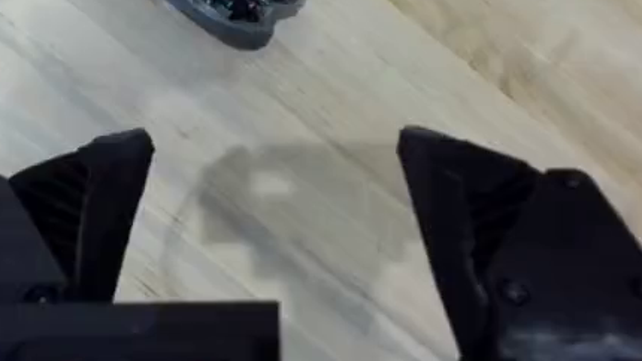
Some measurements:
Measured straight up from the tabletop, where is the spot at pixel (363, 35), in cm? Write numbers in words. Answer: zero centimetres
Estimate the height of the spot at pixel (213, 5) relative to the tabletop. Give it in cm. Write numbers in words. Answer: three centimetres
